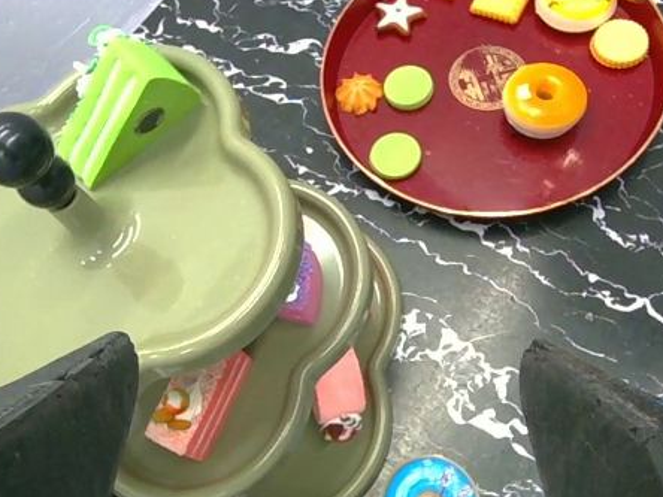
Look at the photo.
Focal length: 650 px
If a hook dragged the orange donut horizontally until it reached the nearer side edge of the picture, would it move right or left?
right
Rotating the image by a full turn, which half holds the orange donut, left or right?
right
